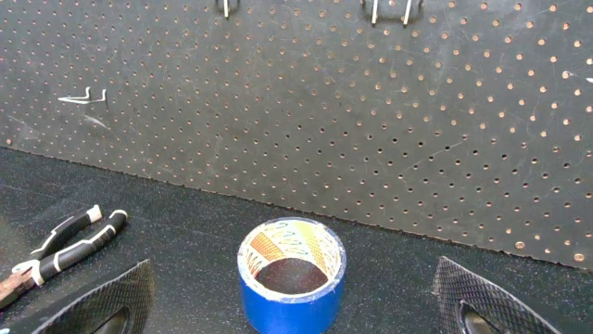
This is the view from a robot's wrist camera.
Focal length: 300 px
The pliers seen at x=60, y=250, left of the hand or right of it?
Answer: Left
What's the distance from the claw tips to the tape roll seen at x=292, y=273? A rough figure will do.
Answer: Approx. 204 mm
Tell me the along-axis distance from the gripper's tips to the pliers seen at x=60, y=250. A rough figure will do.
Answer: Approx. 139 mm
